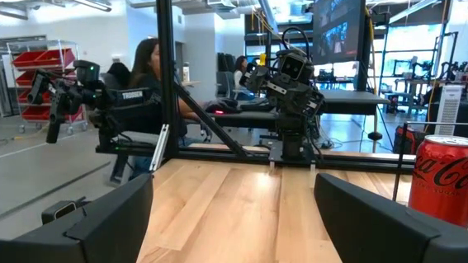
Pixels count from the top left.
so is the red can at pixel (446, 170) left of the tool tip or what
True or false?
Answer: False.
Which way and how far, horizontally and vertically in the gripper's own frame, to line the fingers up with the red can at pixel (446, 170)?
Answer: Shift 28.4 cm to the right and 10.0 cm down.
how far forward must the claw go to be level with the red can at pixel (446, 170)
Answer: Looks like 20.4 cm.
